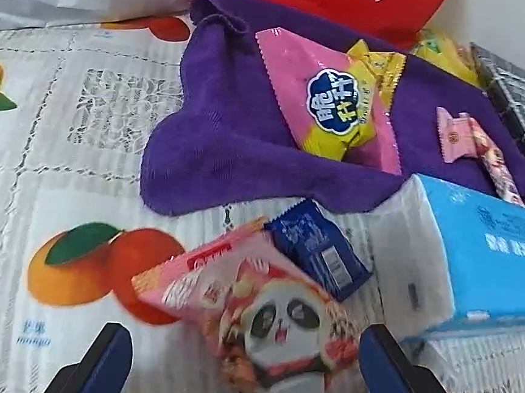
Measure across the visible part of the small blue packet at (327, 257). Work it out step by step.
True span ~ 6.0 cm
Opposite edges: (283, 212), (358, 289)
Span in pixels = sqrt((358 - 283)**2 + (289 - 212)**2) = 107 px
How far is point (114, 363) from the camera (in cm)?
9.8
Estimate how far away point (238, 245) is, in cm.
16.4
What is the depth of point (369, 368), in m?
0.103
